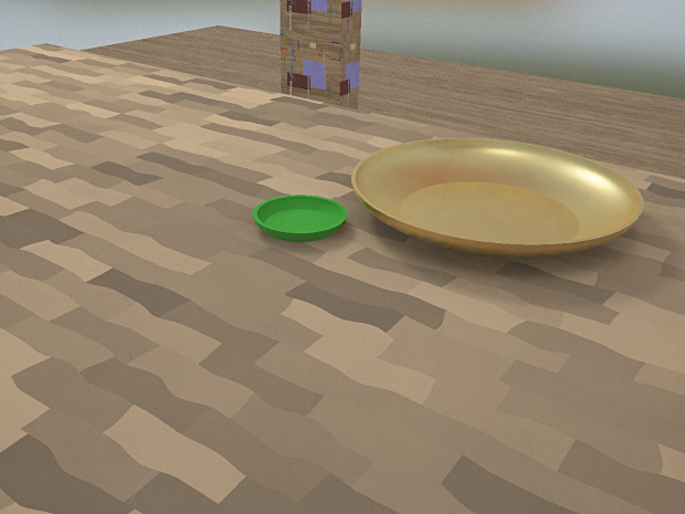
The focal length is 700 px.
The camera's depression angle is 27 deg.
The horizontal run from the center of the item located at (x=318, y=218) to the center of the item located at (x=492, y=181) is 122 mm.
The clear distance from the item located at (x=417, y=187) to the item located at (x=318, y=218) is 11 mm.
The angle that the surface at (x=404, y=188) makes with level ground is 22 deg.
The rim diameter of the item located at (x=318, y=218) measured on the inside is 53 mm.
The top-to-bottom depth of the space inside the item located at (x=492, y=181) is 22 mm.
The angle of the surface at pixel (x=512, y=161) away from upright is 56 deg.
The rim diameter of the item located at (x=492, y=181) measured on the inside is 174 mm.
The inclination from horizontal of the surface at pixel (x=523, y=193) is 1 deg.
